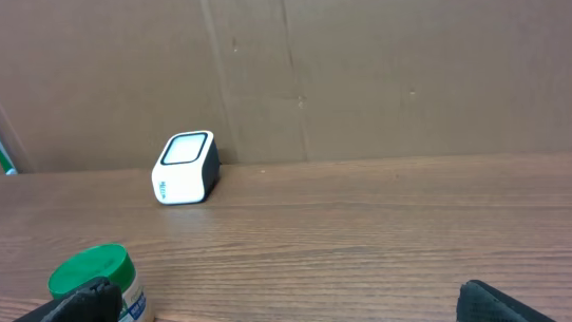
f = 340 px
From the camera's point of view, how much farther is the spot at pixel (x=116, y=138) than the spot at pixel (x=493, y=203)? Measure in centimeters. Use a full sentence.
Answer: Depth-wise, the spot at pixel (x=116, y=138) exceeds the spot at pixel (x=493, y=203) by 36.3 cm.
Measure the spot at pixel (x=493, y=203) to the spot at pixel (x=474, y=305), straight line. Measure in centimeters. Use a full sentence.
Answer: The distance of the spot at pixel (x=493, y=203) from the spot at pixel (x=474, y=305) is about 42.1 cm.
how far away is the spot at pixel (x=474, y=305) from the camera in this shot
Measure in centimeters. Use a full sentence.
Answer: From where the picture was taken, the spot at pixel (x=474, y=305) is about 8.4 cm away.
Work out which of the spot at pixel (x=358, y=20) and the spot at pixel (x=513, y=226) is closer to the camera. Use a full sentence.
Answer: Of the spot at pixel (x=513, y=226) and the spot at pixel (x=358, y=20), the one nearer the lens is the spot at pixel (x=513, y=226).
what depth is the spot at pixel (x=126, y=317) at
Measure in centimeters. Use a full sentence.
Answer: The camera's distance to the spot at pixel (x=126, y=317) comes out to 30.9 cm.
